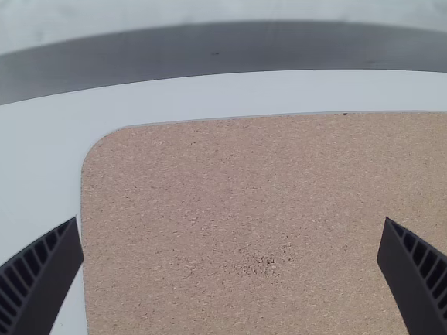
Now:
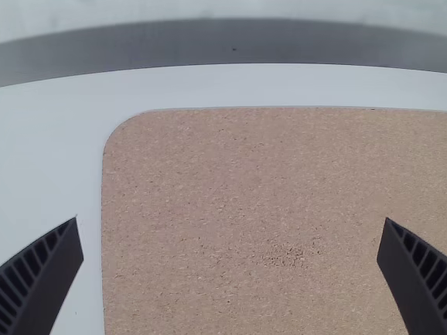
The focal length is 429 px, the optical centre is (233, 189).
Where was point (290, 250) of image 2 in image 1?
[261, 258]
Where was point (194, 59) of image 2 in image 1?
[178, 65]
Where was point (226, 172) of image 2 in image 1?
[198, 185]
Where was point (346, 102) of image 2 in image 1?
[318, 108]
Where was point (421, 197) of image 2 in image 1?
[395, 200]
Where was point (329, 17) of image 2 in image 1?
[310, 16]
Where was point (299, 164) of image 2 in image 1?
[270, 173]
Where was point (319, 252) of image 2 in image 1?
[290, 260]
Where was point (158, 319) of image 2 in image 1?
[137, 328]
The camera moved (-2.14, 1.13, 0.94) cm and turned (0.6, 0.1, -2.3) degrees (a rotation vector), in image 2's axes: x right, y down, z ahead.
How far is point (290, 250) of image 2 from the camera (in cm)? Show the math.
Match in image 1: (261, 258)
Lens distortion: small
Without the rotation = (261, 258) rotated by (-0.6, -0.1, 2.3) degrees = (257, 264)
Shift in x = 257 − 290 = -33 px
Pixels from centre = 257 − 233 = 24 px
Depth = (focal length × move right − pixels from centre × move ahead) / shift = (429 × (-2.14) − 24 × 0.94) / (-33) = (-918.06 − 22.56) / (-33) = -940.62 / (-33) = 28.5 cm
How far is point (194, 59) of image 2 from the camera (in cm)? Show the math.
Match in image 1: (178, 65)
Lens distortion: too large to triangulate
Depth ≈ 71.8 cm
